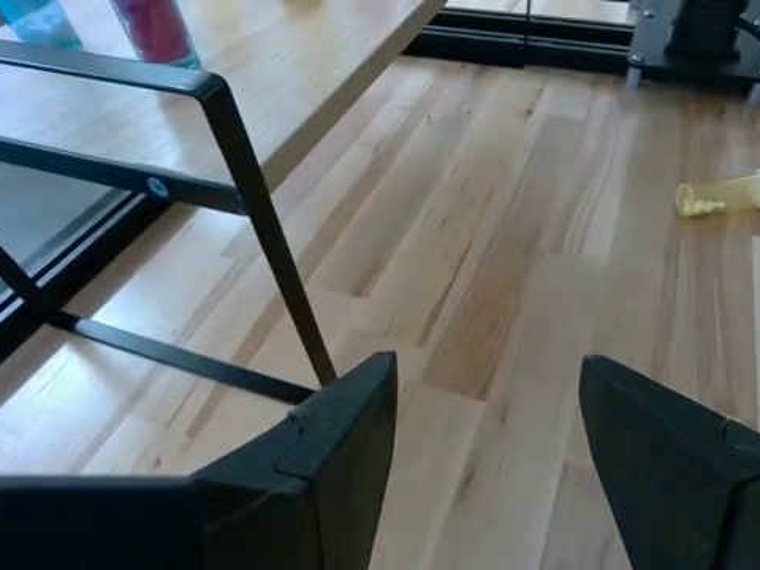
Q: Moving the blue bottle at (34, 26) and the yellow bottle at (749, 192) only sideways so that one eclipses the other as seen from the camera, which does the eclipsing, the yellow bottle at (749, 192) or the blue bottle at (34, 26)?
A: the blue bottle
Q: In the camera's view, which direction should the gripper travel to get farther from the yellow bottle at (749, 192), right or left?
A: left
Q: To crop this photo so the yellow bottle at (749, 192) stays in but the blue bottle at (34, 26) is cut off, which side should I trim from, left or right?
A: left
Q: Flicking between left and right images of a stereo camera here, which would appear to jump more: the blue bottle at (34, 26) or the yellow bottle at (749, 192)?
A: the blue bottle
